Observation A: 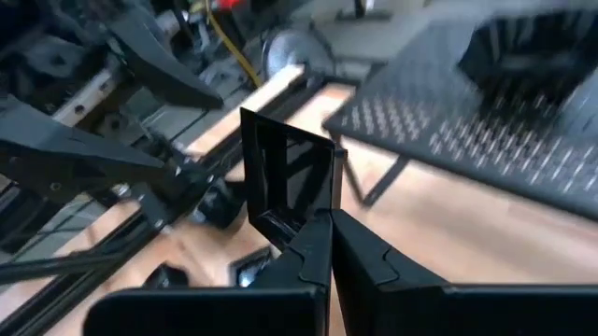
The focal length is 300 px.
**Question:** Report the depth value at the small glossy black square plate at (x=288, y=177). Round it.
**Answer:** 13 centimetres

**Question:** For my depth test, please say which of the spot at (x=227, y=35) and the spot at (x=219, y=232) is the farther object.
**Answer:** The spot at (x=227, y=35)

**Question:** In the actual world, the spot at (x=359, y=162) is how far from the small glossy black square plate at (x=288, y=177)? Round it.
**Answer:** 34 centimetres

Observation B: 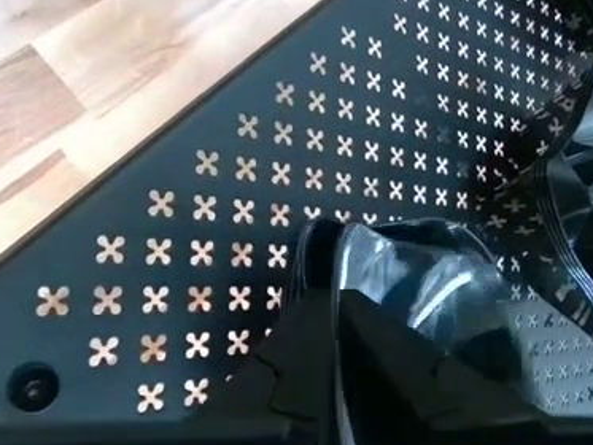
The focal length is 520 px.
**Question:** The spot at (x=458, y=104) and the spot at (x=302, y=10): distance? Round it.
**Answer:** 17 centimetres

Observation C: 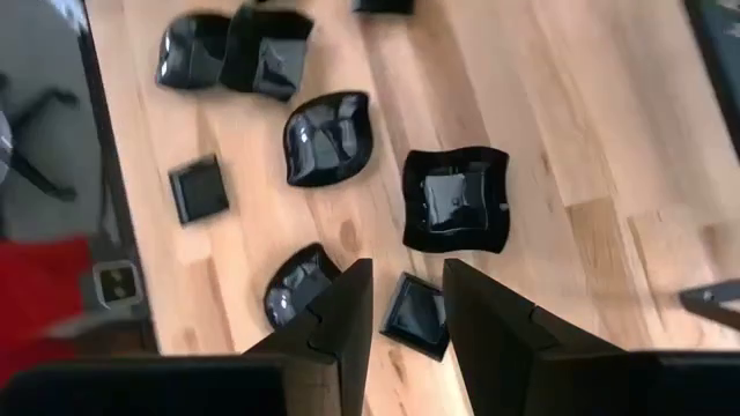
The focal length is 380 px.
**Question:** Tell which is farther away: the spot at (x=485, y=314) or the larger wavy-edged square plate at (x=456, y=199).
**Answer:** The larger wavy-edged square plate at (x=456, y=199)

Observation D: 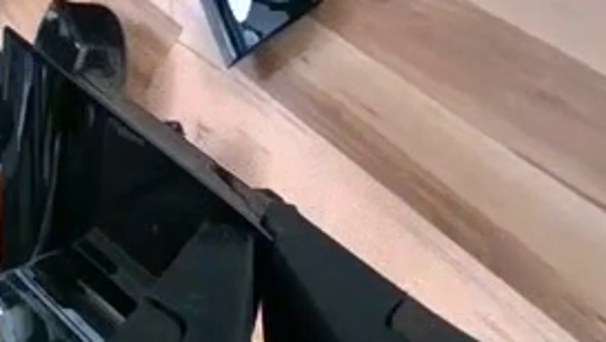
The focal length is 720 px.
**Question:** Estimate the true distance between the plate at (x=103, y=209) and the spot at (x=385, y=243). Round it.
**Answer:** 22 centimetres

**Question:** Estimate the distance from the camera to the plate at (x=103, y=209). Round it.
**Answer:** 13 centimetres

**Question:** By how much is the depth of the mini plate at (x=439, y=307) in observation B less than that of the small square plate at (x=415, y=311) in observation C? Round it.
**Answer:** 21 centimetres

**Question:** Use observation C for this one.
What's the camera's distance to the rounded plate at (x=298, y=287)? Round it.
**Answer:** 36 centimetres

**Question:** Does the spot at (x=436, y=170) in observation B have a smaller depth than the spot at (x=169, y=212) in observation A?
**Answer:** Yes

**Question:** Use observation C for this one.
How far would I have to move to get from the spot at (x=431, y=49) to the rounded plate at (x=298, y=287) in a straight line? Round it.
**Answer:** 26 centimetres

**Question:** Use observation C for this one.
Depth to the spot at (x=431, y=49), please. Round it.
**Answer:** 36 centimetres

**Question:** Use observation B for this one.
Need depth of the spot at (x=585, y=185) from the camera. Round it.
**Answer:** 22 centimetres

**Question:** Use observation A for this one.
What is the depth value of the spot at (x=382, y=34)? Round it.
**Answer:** 259 centimetres

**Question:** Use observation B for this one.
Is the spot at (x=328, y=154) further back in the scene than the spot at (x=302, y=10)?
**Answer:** No

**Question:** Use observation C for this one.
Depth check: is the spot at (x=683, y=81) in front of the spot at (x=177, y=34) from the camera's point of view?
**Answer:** Yes

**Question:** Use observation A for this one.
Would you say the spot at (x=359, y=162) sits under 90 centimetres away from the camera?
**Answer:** Yes

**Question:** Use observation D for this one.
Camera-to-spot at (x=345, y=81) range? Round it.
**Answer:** 35 centimetres

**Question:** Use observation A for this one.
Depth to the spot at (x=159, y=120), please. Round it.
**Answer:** 331 centimetres

